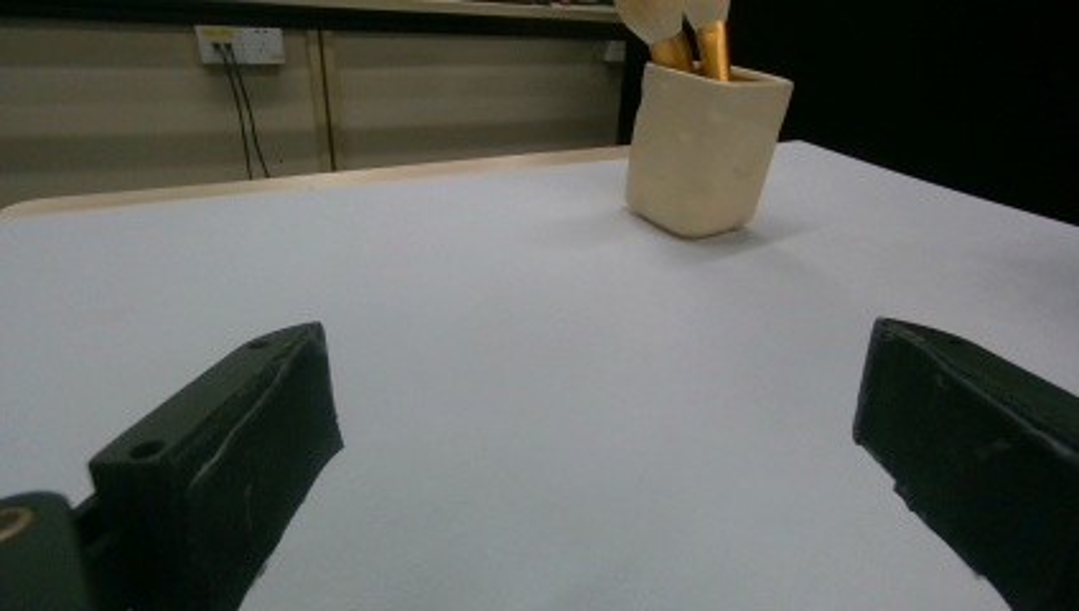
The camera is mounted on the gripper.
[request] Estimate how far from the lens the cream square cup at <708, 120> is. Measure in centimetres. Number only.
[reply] 35.3
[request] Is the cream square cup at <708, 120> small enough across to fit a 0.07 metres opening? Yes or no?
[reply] no
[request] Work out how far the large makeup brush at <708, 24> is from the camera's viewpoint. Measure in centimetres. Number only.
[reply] 35.9
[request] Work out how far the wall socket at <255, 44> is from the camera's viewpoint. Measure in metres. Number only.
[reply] 1.252
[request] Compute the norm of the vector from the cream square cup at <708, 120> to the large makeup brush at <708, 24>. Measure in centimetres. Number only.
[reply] 6.6
